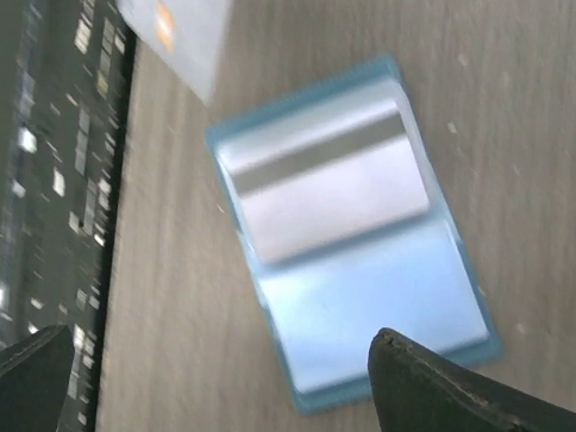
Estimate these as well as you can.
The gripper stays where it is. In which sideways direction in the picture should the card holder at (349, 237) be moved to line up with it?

Left.

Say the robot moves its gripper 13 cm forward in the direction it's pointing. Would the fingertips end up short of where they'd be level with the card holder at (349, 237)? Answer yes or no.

No.

